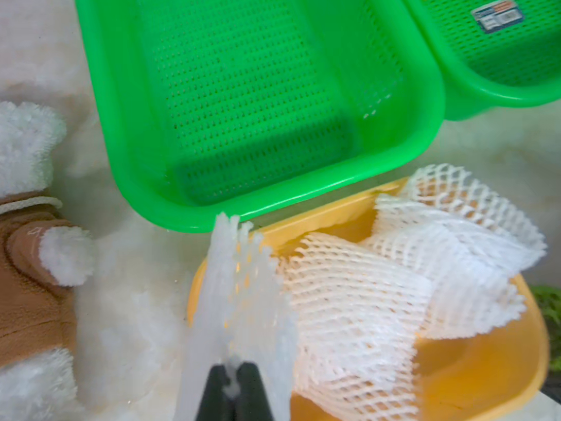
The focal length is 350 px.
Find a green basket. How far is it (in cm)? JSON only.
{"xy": [265, 70], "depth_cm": 39.0}
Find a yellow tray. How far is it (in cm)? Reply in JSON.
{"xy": [485, 373], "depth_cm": 27.1}
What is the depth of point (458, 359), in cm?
29.7
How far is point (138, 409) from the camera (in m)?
0.294
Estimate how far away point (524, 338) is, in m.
0.256
